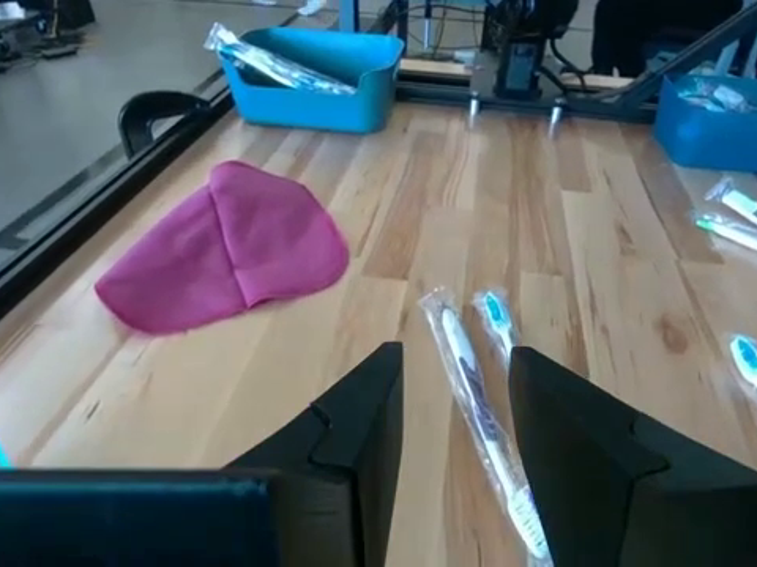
From the fingertips, the distance to the toothbrush located at (746, 355) comes to 31 centimetres.
